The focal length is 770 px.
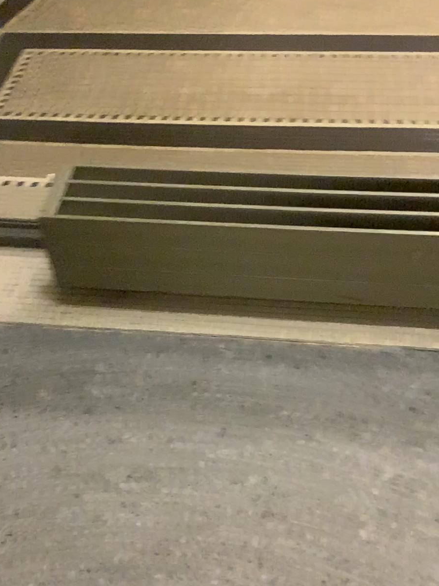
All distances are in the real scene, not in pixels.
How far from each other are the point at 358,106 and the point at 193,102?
1.76 feet

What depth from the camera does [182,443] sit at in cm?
158

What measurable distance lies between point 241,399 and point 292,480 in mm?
220

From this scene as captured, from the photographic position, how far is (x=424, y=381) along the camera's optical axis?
1672 mm

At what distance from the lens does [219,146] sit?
7.58 ft

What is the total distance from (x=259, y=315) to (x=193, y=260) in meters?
0.24

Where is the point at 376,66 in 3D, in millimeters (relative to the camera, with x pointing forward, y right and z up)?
(2673, 532, 768)

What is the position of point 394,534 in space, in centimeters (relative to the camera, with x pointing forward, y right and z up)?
(142, 32, -44)

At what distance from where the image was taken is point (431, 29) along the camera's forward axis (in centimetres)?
284

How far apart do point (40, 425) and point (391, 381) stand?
0.76 m

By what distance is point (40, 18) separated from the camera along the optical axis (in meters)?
3.07

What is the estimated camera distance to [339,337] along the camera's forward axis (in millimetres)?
1772

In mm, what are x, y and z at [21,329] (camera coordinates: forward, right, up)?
(1825, -470, -88)

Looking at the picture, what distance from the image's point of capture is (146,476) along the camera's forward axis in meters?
1.52

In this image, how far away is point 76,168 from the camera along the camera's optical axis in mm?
1806

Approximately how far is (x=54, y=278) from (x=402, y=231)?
0.79 m

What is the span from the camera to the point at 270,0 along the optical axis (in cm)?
307
